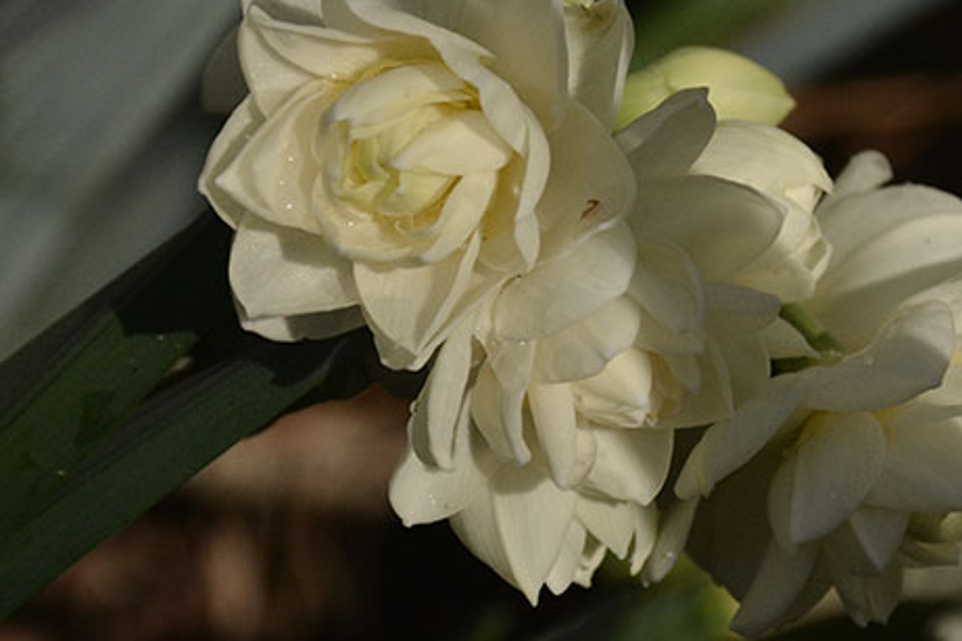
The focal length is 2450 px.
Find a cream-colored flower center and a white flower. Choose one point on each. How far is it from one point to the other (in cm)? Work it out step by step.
Cream-colored flower center: at (412, 149), depth ≈ 23.1 cm
White flower: at (599, 368), depth ≈ 23.1 cm
Offset across the image ≈ 2.7 cm
Depth offset = 23.1 − 23.1 = 0.0 cm
Distance = √(offset across the image² + depth offset²) = √(2.7² + 0.0²) = 2.7 cm
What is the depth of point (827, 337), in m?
0.26
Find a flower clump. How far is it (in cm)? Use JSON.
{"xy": [595, 253], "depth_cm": 23.0}
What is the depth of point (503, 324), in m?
0.23
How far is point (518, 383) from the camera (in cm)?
23.4
